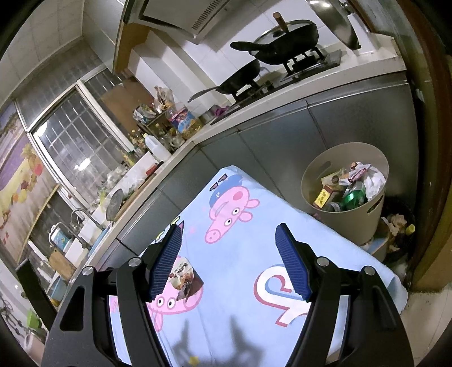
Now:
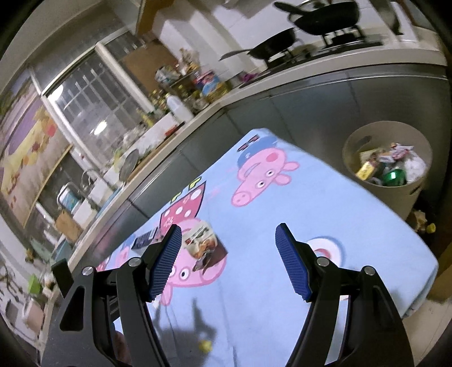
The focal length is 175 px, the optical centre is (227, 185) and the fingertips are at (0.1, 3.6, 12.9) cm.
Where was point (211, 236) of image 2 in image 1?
[189, 271]
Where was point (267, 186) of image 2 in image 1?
[233, 223]
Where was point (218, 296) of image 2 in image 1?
[199, 319]
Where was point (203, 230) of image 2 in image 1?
[183, 265]
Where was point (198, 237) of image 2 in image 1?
[179, 272]
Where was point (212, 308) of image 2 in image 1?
[196, 329]
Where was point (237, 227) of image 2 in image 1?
[210, 262]
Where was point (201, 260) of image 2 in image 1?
[182, 291]
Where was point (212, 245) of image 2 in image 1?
[190, 278]
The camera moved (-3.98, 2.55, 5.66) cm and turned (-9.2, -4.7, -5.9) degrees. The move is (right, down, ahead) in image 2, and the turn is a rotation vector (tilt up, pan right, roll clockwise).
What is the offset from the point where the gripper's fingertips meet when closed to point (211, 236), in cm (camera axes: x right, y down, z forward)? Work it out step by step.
Match in image 1: (189, 271)
Lens distortion: too large to triangulate
Depth by eye ≈ 33.7 cm
Right of the camera ≈ -3.3 cm
Down from the camera ≈ 10.3 cm
Offset = (right, down, depth) − fingertips = (-3.3, 10.3, 33.7) − (0.1, 3.6, 12.9) = (-3.4, 6.7, 20.8) cm
Between the fingers? no
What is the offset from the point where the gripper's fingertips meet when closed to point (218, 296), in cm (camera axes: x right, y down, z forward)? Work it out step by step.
Match in image 1: (199, 319)
Lens distortion: too large to triangulate
Depth by eye ≈ 23.9 cm
Right of the camera ≈ -1.4 cm
Down from the camera ≈ 17.9 cm
Offset = (right, down, depth) − fingertips = (-1.4, 17.9, 23.9) − (0.1, 3.6, 12.9) = (-1.5, 14.3, 11.0) cm
Between the fingers? no
